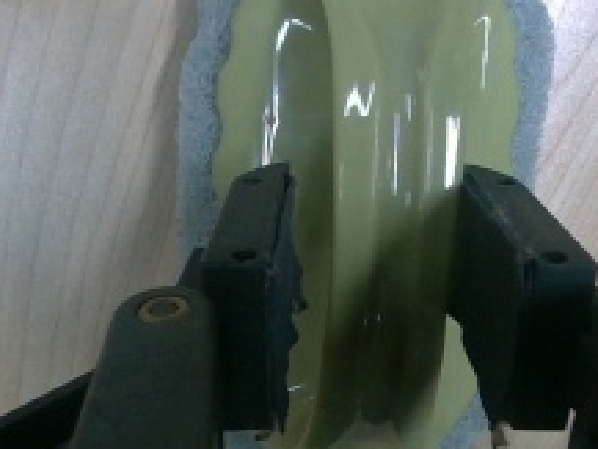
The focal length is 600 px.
Q: Estimate, in the real 3D scene, the distance from the surface at (560, 139) to the surface at (92, 265). Round it. Write numbers in words.
A: twelve centimetres
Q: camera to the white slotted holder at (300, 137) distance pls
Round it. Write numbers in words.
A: not in this picture
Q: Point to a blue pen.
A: not in view
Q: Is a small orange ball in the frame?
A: no
Q: Give the pixel coordinates of the glossy yellow-green handle.
A: (373, 42)
